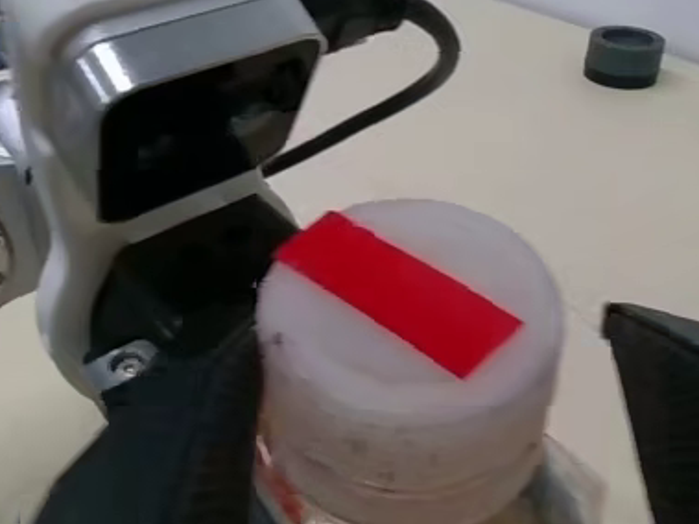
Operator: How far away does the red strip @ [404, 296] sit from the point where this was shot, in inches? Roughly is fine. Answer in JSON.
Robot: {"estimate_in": 4}
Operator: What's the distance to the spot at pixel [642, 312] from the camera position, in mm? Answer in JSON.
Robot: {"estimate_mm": 96}
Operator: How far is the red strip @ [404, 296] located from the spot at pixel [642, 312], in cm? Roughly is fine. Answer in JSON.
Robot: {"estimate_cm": 3}
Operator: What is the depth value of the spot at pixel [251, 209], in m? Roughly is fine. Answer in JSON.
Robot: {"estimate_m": 0.18}
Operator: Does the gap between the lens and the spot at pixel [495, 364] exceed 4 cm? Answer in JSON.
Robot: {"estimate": true}
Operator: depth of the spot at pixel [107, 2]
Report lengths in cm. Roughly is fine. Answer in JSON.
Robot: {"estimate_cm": 12}
